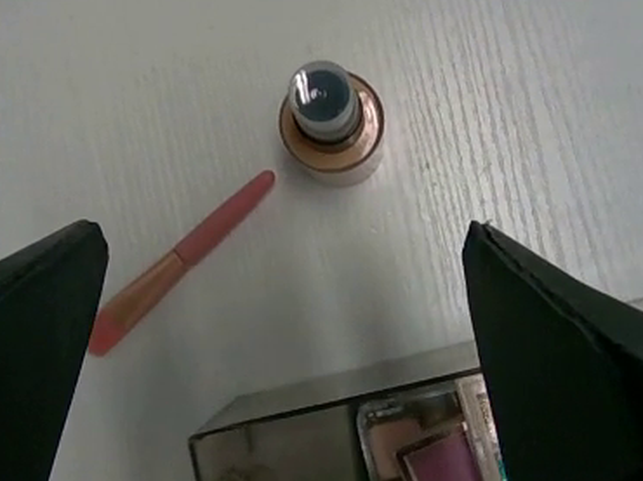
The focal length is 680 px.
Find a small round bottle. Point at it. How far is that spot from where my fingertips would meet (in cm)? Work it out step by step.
Where the fingertips would meet: pixel (282, 240), depth ≈ 14.9 cm
Small round bottle: pixel (332, 112), depth ≈ 18.9 cm
Forward = object depth − fingertip depth = 18.9 − 14.9 = 4.0 cm
Right of the fingertips ≈ 1.2 cm
Down from the fingertips ≈ -3.1 cm
Straight-line distance = √(forward² + right² + down²) = √(4.0² + 1.2² + (-3.1)²) = 5.2 cm
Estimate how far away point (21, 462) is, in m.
0.109
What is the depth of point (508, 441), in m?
0.119
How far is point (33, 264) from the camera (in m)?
0.114
